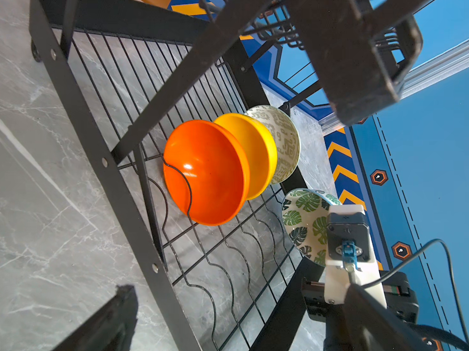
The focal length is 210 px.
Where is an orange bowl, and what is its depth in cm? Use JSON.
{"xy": [204, 151], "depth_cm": 24.9}
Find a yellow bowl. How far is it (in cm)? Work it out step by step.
Position in the image: (253, 135)
Edge pixels: (236, 113), (267, 185)
Apparent span = √((267 - 236)² + (185 - 113)²) = 78 px
Real span ≈ 9.0 cm
Depth = focal length × real span / apparent span = 210 × 9.0 / 78 = 24.2 cm
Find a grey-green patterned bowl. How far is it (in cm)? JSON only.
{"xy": [306, 204], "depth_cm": 34.2}
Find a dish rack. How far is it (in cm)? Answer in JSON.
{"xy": [134, 82], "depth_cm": 28.3}
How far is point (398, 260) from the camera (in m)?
0.58
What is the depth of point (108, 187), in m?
0.20
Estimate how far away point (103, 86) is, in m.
0.26
